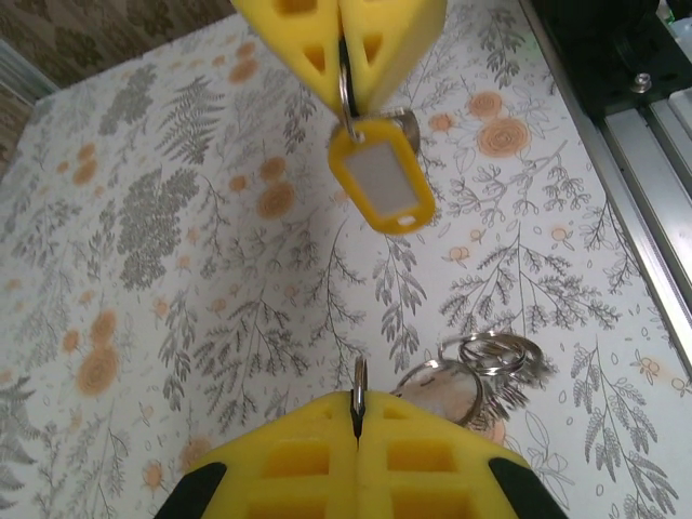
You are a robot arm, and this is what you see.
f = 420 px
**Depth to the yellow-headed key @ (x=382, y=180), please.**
114 mm.

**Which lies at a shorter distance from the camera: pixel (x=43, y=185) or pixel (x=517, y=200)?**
That would be pixel (x=517, y=200).

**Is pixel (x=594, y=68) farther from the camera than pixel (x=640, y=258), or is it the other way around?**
The more distant is pixel (x=594, y=68).

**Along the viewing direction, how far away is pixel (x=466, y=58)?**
386 mm, roughly.

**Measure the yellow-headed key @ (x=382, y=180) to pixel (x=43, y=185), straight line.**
About 607 mm apart.

